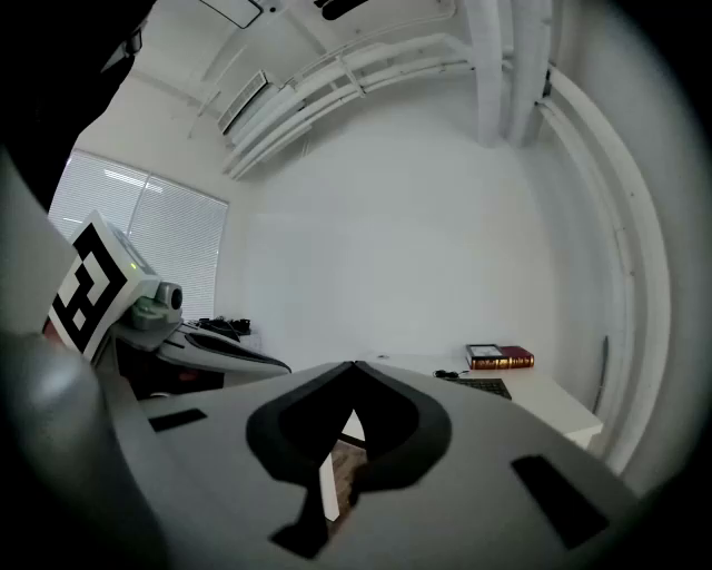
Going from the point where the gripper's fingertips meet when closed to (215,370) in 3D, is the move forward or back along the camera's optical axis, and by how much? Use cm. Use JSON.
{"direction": "back", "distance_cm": 2.8}

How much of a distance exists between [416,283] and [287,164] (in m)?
2.200

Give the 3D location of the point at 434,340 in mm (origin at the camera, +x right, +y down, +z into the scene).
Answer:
(415, 305, 811)

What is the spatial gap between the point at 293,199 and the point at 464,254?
1.661 meters

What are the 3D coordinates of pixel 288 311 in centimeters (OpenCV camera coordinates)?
(-60.0, 26.0, 143.5)

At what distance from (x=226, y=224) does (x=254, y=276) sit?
40.89 inches

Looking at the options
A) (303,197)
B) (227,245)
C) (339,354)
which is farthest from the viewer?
(227,245)

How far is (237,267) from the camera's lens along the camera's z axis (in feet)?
6.719

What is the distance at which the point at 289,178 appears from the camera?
5.721 ft

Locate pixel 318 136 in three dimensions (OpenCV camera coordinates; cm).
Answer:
(-43.4, -172.0, 159.1)

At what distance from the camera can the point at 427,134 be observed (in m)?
0.913

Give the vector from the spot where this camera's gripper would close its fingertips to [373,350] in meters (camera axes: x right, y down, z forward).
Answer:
(0.115, 0.363, 0.876)

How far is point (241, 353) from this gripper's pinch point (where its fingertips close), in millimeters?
85

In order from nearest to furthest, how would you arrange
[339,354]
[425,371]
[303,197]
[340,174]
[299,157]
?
1. [425,371]
2. [339,354]
3. [340,174]
4. [303,197]
5. [299,157]

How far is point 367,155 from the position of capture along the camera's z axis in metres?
1.173

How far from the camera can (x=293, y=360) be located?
4.412 feet

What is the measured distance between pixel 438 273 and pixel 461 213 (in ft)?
1.186

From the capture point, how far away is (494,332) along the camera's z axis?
0.663 metres

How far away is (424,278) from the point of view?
2.872 ft

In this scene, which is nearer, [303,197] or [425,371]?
[425,371]

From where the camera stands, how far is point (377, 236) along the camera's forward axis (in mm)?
1050

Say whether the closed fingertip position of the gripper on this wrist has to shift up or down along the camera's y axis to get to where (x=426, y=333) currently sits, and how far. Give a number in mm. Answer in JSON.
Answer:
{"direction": "down", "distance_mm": 221}

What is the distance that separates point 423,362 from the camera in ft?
2.362

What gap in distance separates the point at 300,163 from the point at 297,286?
145.9cm

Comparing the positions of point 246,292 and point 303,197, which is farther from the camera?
point 246,292

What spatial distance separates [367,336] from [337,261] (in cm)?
56.4

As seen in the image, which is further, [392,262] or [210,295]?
[210,295]
